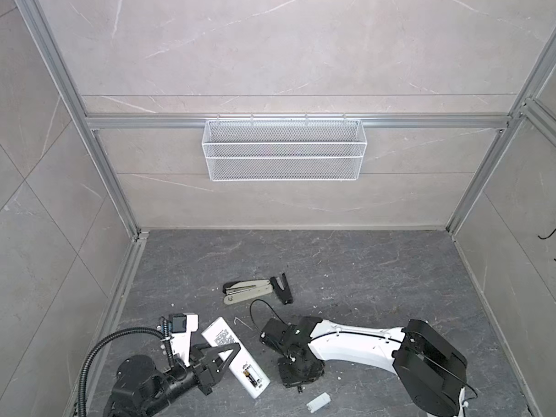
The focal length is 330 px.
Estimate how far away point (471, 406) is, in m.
0.833
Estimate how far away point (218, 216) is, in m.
1.226
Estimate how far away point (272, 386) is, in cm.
87.0
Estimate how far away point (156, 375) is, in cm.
52.9
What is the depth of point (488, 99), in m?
0.912
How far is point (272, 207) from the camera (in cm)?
118.7
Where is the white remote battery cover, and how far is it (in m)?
(320, 401), 0.847 m
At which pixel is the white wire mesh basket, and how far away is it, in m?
(231, 154), 0.898 m
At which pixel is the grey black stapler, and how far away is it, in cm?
(236, 291), 103.6 cm
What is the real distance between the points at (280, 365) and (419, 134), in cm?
76.6
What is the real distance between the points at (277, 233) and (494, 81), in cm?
76.3
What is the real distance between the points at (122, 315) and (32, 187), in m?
0.428
